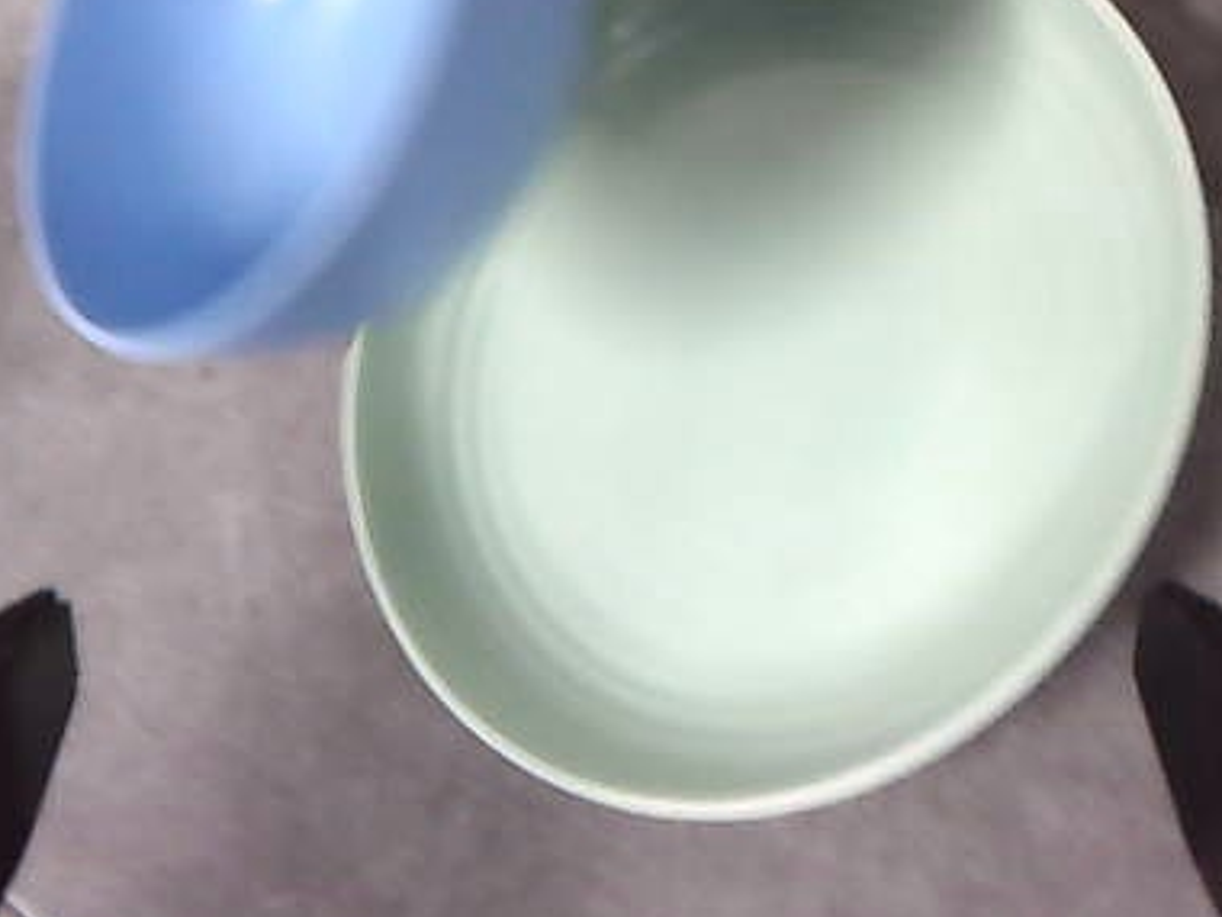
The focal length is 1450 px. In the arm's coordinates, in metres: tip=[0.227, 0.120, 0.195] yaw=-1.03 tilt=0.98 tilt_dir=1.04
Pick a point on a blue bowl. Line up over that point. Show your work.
Blue bowl: pixel (297, 98)
Where the gripper would land: (1183, 813)
Error right in the image ≈ -0.168 m
Error up in the image ≈ 0.170 m
Image right, in the arm's axes = (cos(yaw), sin(yaw)) = (cos(-1.03), sin(-1.03)) = (0.515, -0.857)
Image up, in the arm's axes = (-sin(yaw), cos(yaw)) = (0.857, 0.515)
Move = error right × image right + error up × image up = -0.168 × (0.515, -0.857) + 0.170 × (0.857, 0.515) = (0.059, 0.232) m
New position = tip + move = (0.227, 0.120) + (0.059, 0.232) = (0.286, 0.352) m
Length of the move = √(0.059² + 0.232²) = 0.239 m
Lined up before the move (within 0.02 m)? 0.239 ≥ 0.02, so no
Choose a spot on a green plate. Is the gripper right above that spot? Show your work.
Green plate: pixel (776, 452)
Where the gripper would land: (1183, 813)
Error right in the image ≈ -0.069 m
Error up in the image ≈ 0.075 m
Image right, in the arm's axes = (cos(yaw), sin(yaw)) = (cos(-1.03), sin(-1.03)) = (0.515, -0.857)
Image up, in the arm's axes = (-sin(yaw), cos(yaw)) = (0.857, 0.515)
Move = error right × image right + error up × image up = -0.069 × (0.515, -0.857) + 0.075 × (0.857, 0.515) = (0.029, 0.098) m
New position = tip + move = (0.227, 0.120) + (0.029, 0.098) = (0.256, 0.218) m
Length of the move = √(0.029² + 0.098²) = 0.102 m
Lined up (within 0.02 m)? 0.102 ≥ 0.02, so no
